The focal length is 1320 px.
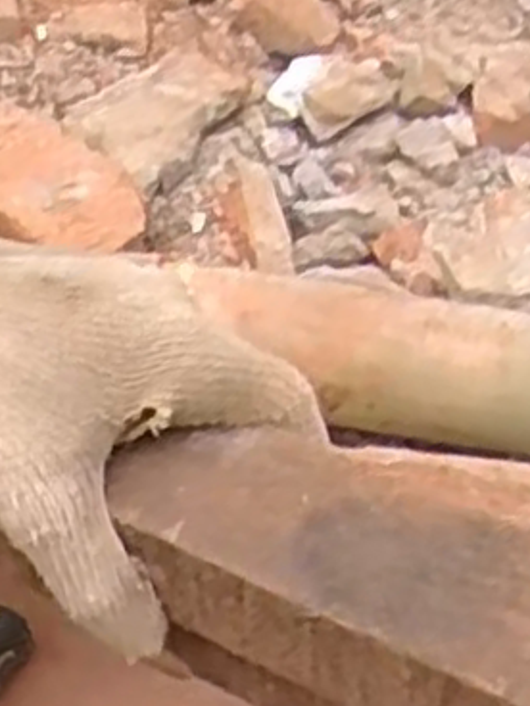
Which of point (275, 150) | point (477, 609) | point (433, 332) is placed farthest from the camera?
point (275, 150)

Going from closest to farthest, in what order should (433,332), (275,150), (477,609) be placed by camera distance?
(477,609)
(433,332)
(275,150)

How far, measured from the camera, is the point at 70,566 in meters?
0.37

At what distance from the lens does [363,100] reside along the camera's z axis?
0.91 metres

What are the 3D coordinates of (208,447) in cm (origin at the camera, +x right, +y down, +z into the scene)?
(-1.7, 2.9, 40.0)

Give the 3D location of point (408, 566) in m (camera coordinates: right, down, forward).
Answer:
(0.039, 0.058, 0.360)

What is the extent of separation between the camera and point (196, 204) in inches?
33.30

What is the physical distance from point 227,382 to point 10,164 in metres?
0.47

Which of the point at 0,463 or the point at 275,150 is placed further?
the point at 275,150

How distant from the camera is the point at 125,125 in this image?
0.86 m

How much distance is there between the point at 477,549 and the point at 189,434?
0.311ft

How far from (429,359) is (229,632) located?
312 millimetres

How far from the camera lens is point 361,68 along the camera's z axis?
928 mm

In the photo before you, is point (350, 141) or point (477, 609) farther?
point (350, 141)

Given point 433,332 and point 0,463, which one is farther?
point 433,332

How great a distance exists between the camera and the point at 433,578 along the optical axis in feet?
1.17

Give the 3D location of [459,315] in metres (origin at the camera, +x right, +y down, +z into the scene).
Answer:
(0.096, -0.017, 0.677)

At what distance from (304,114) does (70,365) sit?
55.6cm

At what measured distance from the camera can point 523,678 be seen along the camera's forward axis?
328 millimetres

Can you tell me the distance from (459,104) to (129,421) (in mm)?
591

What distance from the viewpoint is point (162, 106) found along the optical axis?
0.87 m

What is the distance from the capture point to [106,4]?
96.2cm

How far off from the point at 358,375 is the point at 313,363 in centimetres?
2.3
